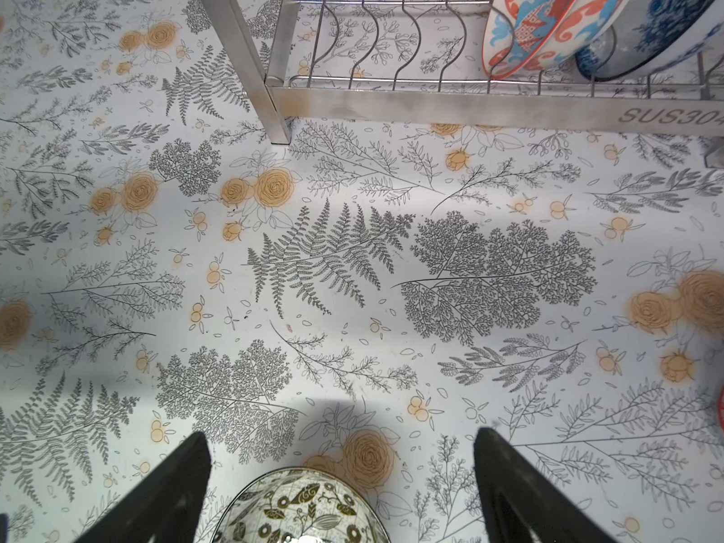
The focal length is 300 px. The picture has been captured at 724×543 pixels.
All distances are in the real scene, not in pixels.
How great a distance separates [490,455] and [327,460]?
18.4 centimetres

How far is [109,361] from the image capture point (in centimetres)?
26.4

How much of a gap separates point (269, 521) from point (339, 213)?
23.1cm

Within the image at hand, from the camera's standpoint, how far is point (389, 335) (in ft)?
0.846

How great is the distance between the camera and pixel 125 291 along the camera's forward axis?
0.279 metres

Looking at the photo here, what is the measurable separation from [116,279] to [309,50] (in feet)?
0.997

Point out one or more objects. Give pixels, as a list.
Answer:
- dish rack (418, 106)

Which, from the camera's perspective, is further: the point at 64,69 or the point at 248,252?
the point at 64,69

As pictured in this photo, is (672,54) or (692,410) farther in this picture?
(692,410)

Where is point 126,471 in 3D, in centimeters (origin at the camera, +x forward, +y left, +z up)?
(24.1, 20.0, -15.8)

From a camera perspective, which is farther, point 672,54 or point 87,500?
point 87,500

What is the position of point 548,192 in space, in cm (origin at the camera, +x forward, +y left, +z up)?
(28.1, -16.2, 6.5)

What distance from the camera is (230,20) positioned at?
0.193 metres

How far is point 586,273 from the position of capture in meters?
0.262

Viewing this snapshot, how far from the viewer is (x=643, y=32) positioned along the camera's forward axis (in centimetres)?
26.5

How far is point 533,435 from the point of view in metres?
0.236

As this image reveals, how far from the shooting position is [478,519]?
22.4cm

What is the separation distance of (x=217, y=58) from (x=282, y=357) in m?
0.326
